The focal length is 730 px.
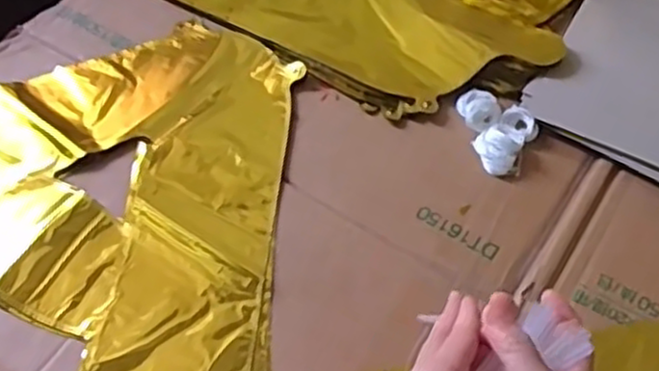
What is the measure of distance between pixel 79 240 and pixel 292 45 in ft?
0.778

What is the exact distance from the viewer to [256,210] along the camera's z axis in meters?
0.536

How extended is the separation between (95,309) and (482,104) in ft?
1.090

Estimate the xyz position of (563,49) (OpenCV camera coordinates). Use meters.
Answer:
(0.188, -0.109, 0.603)

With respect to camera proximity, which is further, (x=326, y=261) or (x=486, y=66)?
(x=486, y=66)

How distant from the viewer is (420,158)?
567 mm

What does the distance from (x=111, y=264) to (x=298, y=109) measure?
192 mm

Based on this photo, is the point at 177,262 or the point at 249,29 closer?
the point at 177,262

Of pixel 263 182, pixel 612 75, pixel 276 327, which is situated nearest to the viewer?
pixel 276 327

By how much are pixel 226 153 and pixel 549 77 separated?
26.8cm

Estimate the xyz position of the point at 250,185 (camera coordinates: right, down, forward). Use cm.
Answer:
(-6.0, 0.0, 54.3)

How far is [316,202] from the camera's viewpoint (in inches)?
21.35

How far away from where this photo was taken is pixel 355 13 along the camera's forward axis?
638 millimetres

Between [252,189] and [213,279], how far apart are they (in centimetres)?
7.7

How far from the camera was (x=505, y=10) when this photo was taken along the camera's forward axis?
0.641 metres

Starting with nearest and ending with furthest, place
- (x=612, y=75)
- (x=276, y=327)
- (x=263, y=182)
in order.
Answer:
1. (x=276, y=327)
2. (x=263, y=182)
3. (x=612, y=75)

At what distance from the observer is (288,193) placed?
544 mm

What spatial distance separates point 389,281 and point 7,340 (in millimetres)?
268

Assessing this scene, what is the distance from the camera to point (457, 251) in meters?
0.524

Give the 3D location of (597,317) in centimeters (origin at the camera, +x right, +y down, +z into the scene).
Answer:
(18.1, 9.0, 49.2)

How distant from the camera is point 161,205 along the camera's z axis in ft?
1.753

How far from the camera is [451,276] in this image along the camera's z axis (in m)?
0.511
